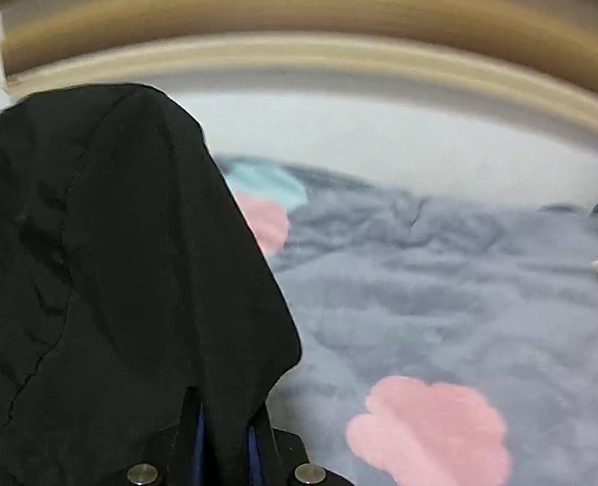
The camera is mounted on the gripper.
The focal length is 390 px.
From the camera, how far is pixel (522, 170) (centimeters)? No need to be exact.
About 66cm.
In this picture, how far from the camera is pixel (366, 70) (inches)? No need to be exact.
About 24in.
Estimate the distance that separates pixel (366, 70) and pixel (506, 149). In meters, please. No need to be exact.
About 0.30m.
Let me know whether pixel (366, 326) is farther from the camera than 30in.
No.
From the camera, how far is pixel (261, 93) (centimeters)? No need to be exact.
About 68cm.
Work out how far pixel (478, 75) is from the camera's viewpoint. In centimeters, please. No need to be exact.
About 58cm.
